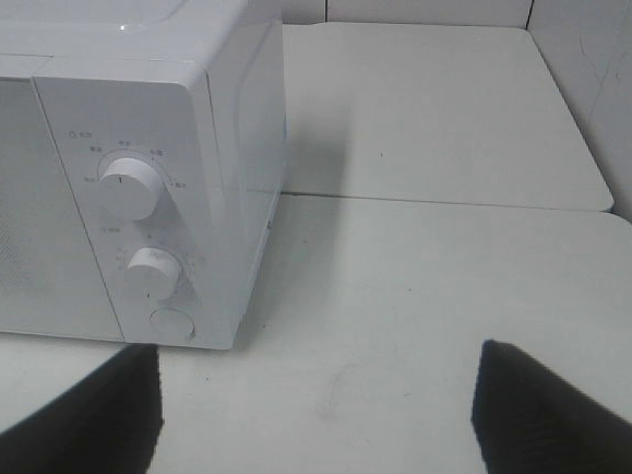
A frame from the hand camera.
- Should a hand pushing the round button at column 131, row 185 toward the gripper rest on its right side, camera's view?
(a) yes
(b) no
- b
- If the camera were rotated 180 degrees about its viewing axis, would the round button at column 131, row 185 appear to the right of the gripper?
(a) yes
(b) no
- a
